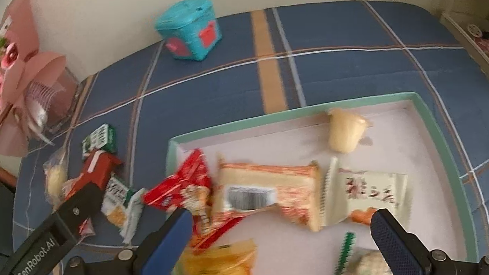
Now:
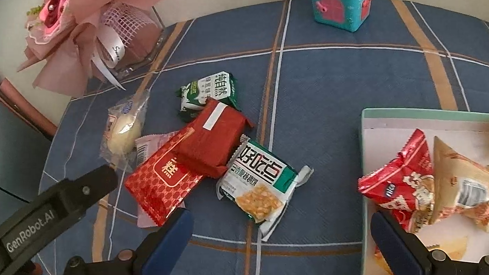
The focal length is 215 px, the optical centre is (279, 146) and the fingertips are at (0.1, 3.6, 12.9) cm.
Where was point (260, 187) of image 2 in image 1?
[117, 206]
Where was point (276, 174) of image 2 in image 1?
[124, 197]
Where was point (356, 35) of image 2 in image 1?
[202, 63]
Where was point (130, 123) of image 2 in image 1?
[56, 172]
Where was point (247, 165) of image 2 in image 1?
[111, 193]
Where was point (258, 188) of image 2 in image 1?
[117, 207]
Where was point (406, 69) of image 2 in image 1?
[234, 86]
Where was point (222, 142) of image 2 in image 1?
[98, 179]
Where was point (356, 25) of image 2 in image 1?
[202, 54]
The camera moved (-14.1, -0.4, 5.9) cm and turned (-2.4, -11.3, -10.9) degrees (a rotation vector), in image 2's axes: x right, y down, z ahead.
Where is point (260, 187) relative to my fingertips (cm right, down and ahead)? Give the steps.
Same point in image 1: (117, 206)
Lens distortion: too large to triangulate
Depth ≈ 16.7 cm
Right of the camera = (x - centre x) * depth / focal length = (260 - 279) * 16.7 / 215 = -1.5 cm
Down from the camera = (y - centre y) * depth / focal length = (187 - 146) * 16.7 / 215 = 3.2 cm
Offset = (right, down, depth) - fingertips = (-1.5, 3.2, 16.7) - (0.1, 3.6, 12.9) = (-1.6, -0.4, 3.8) cm
Would the fingertips close on that exact spot? no
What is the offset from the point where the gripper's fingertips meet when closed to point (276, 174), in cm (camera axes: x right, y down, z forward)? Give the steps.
Same point in image 1: (124, 197)
Lens distortion: too large to triangulate
Depth ≈ 16.7 cm
Right of the camera = (x - centre x) * depth / focal length = (276 - 279) * 16.7 / 215 = -0.2 cm
Down from the camera = (y - centre y) * depth / focal length = (174 - 146) * 16.7 / 215 = 2.2 cm
Offset = (right, down, depth) - fingertips = (-0.2, 2.2, 16.7) - (0.1, 3.6, 12.9) = (-0.3, -1.4, 3.8) cm
Would the fingertips close on that exact spot? no
